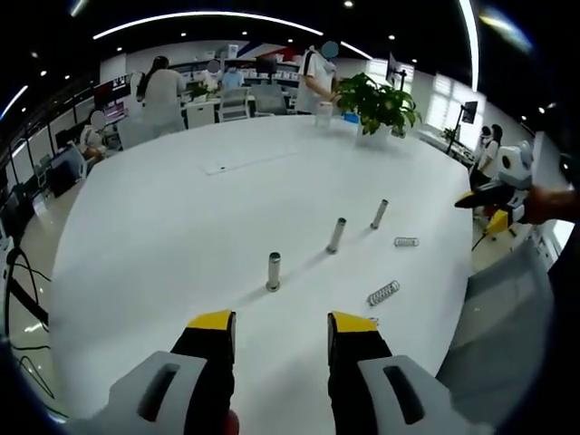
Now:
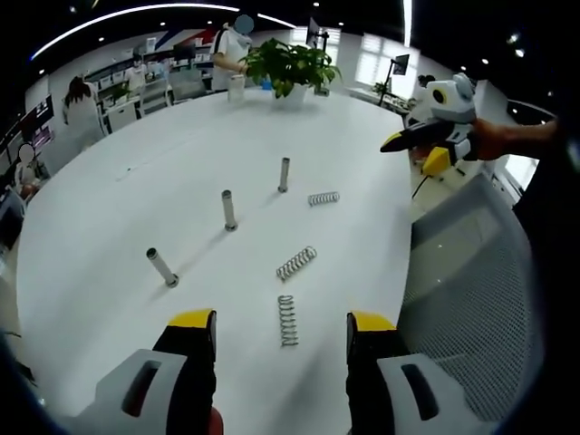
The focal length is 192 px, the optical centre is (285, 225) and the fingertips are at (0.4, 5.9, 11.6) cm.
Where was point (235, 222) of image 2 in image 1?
[337, 247]
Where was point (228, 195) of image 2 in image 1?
[343, 222]
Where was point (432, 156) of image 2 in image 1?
[496, 218]
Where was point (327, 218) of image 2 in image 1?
[408, 260]
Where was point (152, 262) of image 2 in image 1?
[272, 266]
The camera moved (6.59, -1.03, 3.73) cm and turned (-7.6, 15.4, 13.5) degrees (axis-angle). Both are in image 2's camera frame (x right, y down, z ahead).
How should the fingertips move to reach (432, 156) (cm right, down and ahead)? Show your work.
In image 1: (496, 218)
Lens distortion: too large to triangulate
Estimated depth: about 17.7 cm
Right of the camera: about 18.6 cm
Down from the camera: about -8.7 cm
From the fingertips = (right, down, depth) - fingertips = (18.6, -8.7, 17.7) - (0.4, 5.9, 11.6) = (18.2, -14.6, 6.1) cm
Between the fingers? no
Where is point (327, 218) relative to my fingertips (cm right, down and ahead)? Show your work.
In image 1: (408, 260)
Lens distortion: too large to triangulate
Estimated depth: about 27.5 cm
Right of the camera: about 6.2 cm
Down from the camera: about -1.0 cm
From the fingertips = (right, down, depth) - fingertips = (6.2, -1.0, 27.5) - (0.4, 5.9, 11.6) = (5.8, -6.9, 15.9) cm
Between the fingers? no
